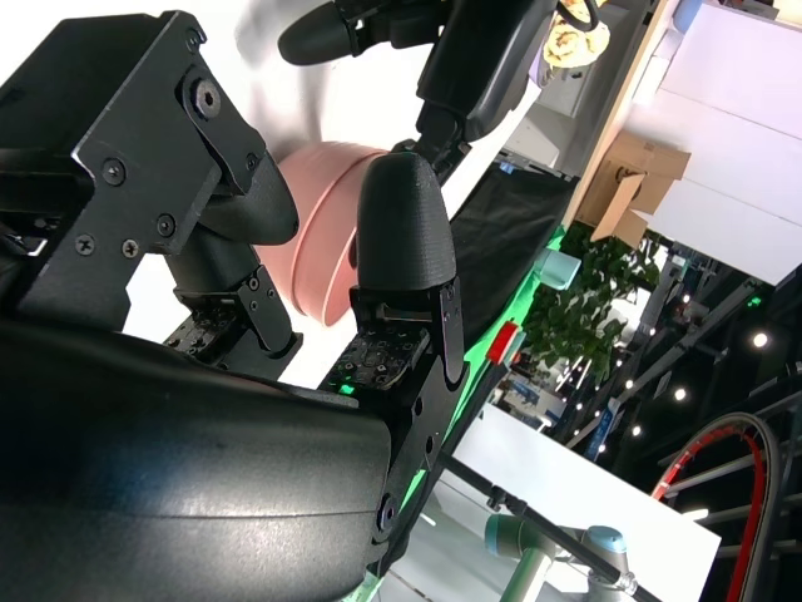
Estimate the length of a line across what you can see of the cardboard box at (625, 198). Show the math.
Physical size: about 43.6 cm
Endpoints: (605, 237), (655, 143)
Size in the image = sqrt((655 - 605)^2 + (237 - 143)^2) = 106 px
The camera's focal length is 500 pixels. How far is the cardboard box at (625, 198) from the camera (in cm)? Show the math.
Distance from the camera = focal length * physical size / size in the image = 500 * 43.6 / 106 = 205.7 cm
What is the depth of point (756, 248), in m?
2.291
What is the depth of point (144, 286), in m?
0.264
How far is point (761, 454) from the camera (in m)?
3.696
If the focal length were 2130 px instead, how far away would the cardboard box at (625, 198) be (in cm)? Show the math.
Distance from the camera = focal length * physical size / size in the image = 2130 * 43.6 / 106 = 876.1 cm
